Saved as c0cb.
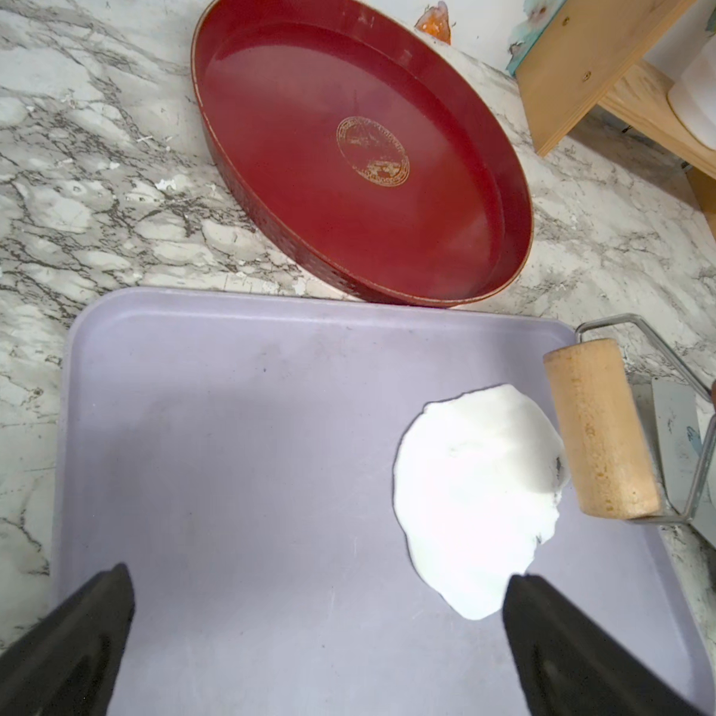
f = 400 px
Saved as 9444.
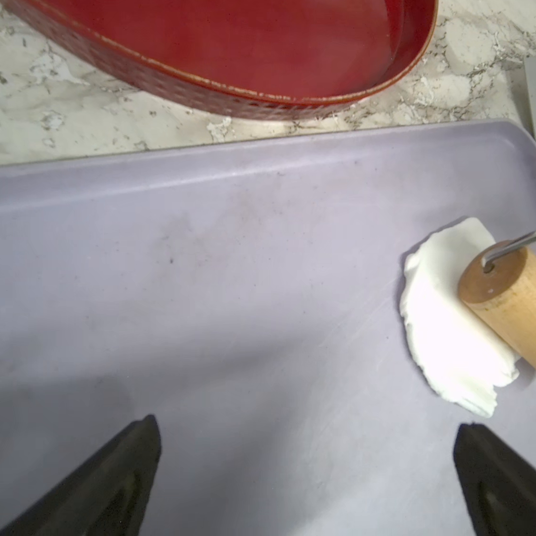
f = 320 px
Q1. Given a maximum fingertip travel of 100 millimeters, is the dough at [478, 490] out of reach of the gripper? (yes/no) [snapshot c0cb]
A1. yes

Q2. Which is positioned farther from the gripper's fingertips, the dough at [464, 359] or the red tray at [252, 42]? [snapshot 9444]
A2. the red tray

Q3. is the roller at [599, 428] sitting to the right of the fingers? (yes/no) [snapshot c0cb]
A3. yes

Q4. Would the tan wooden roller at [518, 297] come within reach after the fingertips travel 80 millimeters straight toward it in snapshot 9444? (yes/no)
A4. no

